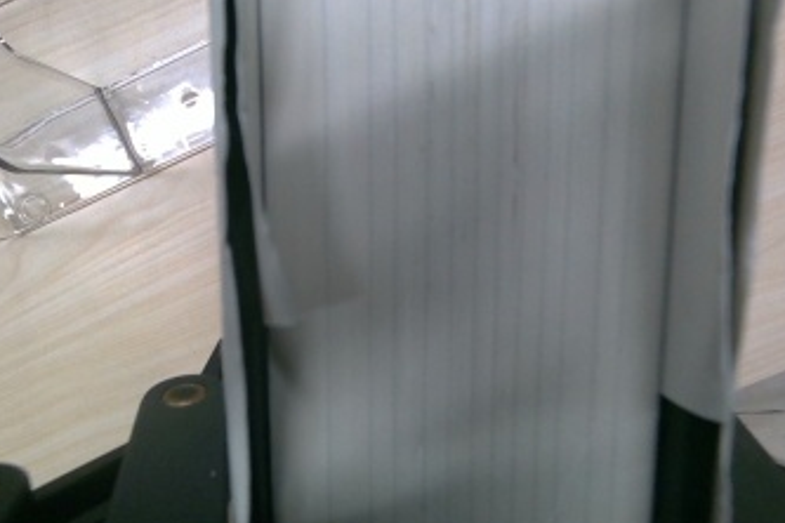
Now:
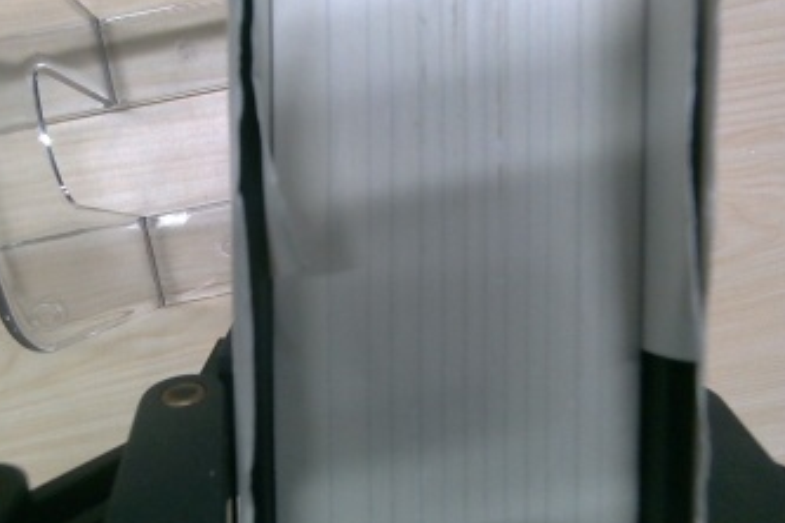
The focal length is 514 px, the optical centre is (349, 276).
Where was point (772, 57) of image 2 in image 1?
out of view
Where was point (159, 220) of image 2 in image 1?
[115, 90]
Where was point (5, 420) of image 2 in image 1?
[28, 321]
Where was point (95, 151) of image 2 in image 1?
[34, 35]
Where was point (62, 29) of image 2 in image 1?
out of view
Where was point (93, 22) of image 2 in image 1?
out of view
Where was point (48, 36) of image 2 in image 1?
out of view
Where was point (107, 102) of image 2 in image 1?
out of view
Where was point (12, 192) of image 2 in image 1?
out of view
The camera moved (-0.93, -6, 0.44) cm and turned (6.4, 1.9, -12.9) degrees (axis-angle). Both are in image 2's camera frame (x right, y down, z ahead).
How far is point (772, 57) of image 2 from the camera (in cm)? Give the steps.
Match in image 1: out of view, so can't triangulate
Depth by eye ≈ 26.4 cm
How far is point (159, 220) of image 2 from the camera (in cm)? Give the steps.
Match in image 1: (115, 90)
Lens distortion: small
With the camera's turn undone = (115, 90) rotated by (-6.4, -1.9, 12.9) degrees = (144, 103)
Shift in y = 103 − 220 = -117 px
Pixels from centre = 103 − 276 = -173 px
Depth = (focal length × move down − pixels from centre × move ahead) / shift = (514 × (-6) − (-173) × 0.44) / (-117) = (-3084 − (-76.12)) / (-117) = -3007.88 / (-117) = 25.7 cm
